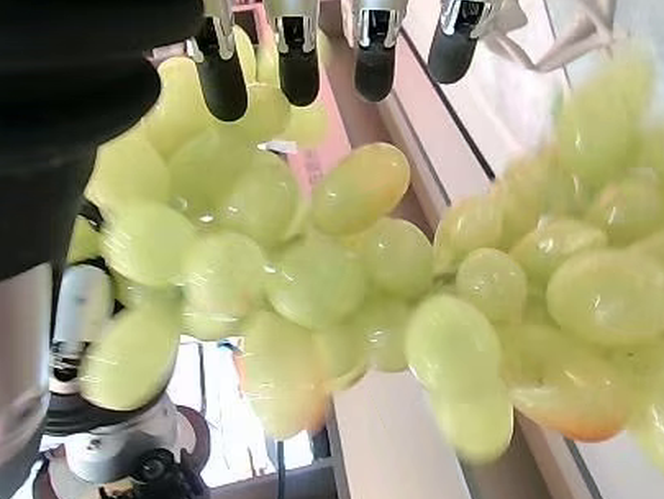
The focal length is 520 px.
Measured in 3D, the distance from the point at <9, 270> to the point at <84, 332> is 6 inches.
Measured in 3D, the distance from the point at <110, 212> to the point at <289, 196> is 2 inches.
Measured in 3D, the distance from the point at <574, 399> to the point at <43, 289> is 4 inches.
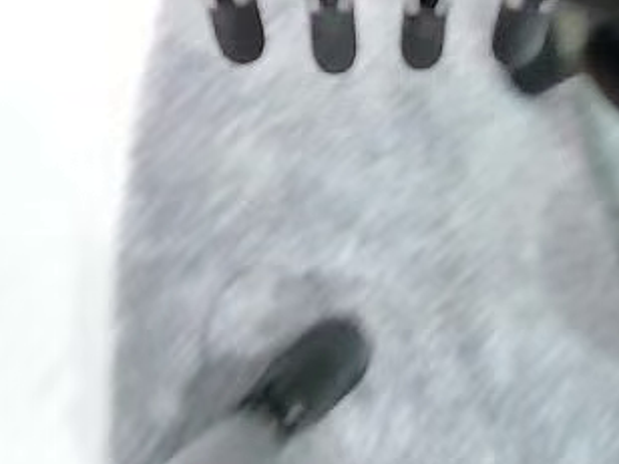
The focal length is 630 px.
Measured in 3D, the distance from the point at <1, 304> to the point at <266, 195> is 11 inches.
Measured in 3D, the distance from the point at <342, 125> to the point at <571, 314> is 12 inches.
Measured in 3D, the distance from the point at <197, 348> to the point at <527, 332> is 13 inches.
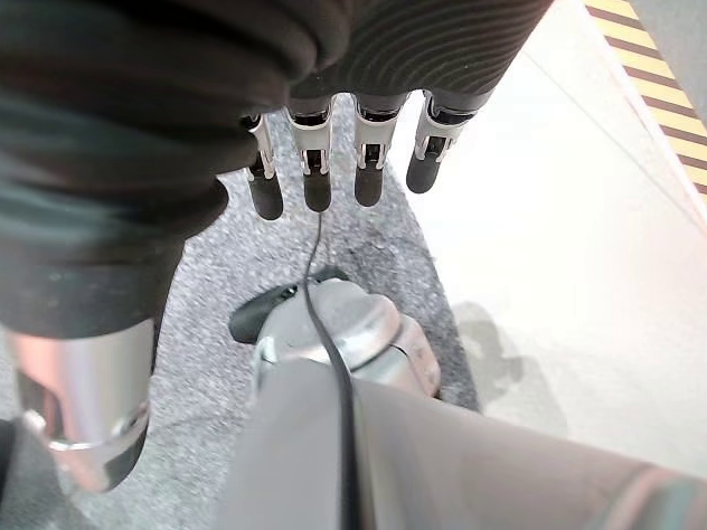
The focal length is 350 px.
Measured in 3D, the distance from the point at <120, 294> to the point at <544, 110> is 31 inches.
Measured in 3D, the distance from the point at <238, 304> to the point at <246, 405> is 6 inches.
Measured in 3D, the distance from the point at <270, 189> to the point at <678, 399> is 36 inches.
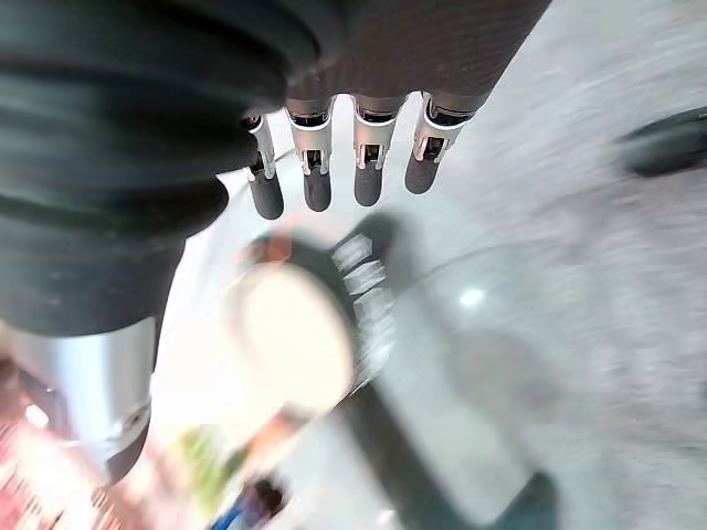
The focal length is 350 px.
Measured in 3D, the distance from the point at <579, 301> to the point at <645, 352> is 5 inches.
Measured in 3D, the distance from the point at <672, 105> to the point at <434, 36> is 25 inches.
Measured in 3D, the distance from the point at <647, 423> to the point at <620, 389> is 3 inches.
